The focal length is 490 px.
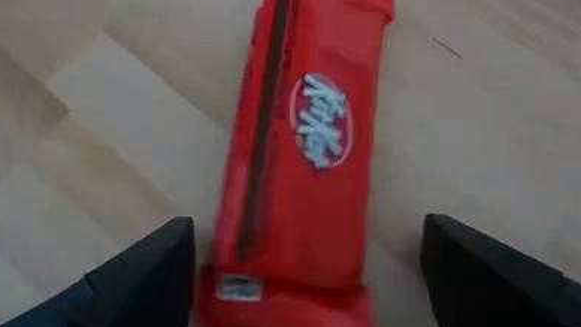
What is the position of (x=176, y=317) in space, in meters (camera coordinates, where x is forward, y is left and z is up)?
(0.090, 0.021, -0.029)

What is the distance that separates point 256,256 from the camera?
99 mm

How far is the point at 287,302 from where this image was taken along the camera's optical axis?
0.100 meters

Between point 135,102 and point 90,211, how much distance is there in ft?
0.100

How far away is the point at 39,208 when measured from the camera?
0.114 m

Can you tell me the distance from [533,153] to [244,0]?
0.280 feet

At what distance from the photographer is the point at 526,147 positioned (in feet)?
0.403

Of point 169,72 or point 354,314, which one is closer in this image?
point 354,314

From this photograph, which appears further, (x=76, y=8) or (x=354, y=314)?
(x=76, y=8)

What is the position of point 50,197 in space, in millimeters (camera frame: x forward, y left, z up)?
(115, 59, -8)

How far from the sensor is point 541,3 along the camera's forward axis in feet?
0.453

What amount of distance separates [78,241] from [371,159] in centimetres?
7.3

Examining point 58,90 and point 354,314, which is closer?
point 354,314

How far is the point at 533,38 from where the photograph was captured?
5.27 inches

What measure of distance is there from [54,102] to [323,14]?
73 mm

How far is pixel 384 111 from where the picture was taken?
0.125m

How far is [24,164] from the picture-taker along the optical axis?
0.386 ft

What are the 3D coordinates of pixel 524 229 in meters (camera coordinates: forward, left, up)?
(0.116, -0.053, -0.015)

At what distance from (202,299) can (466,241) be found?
0.054 m

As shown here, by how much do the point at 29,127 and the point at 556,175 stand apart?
0.131 meters

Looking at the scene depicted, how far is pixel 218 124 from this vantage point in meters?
0.123
